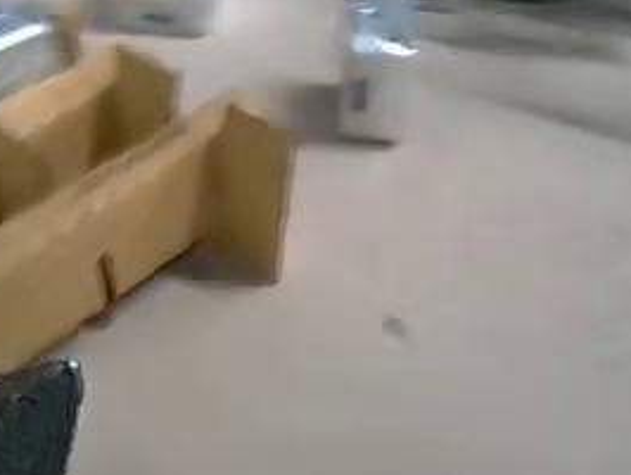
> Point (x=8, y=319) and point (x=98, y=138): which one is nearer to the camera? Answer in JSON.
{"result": "point (x=8, y=319)"}
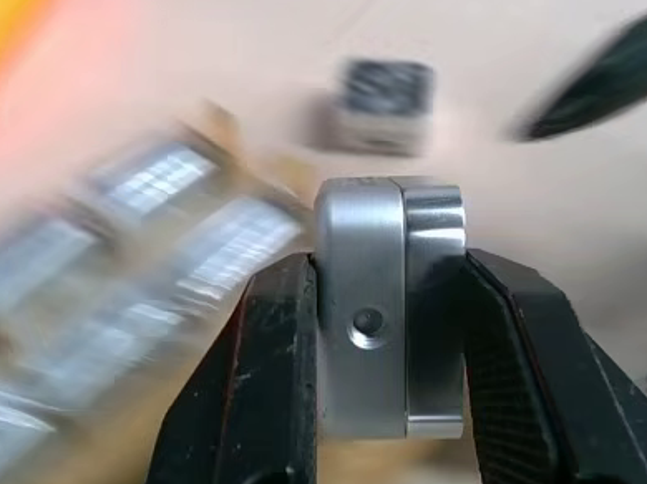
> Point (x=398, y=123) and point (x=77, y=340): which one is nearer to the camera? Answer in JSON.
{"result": "point (x=77, y=340)"}
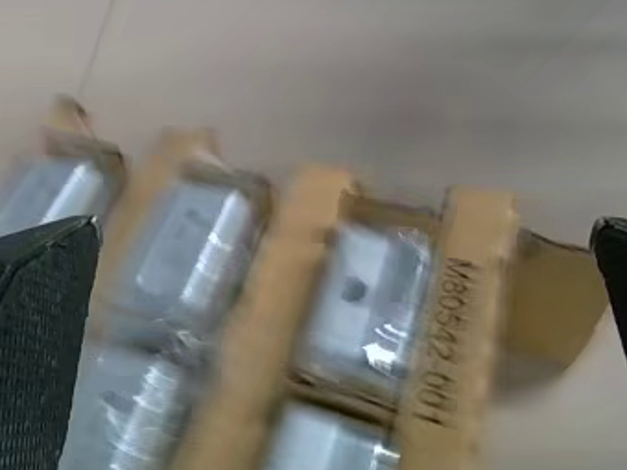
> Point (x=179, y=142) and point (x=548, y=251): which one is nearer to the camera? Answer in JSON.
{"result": "point (x=548, y=251)"}
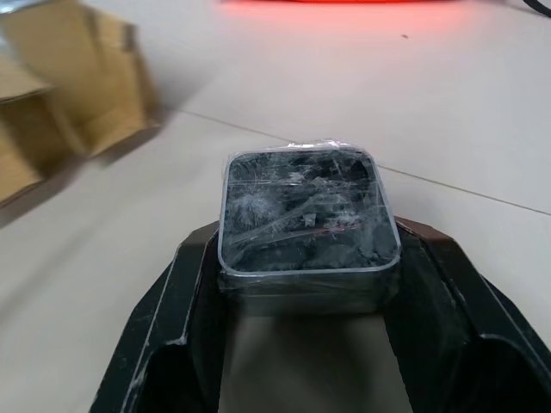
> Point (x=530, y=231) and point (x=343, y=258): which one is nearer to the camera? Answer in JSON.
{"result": "point (x=343, y=258)"}
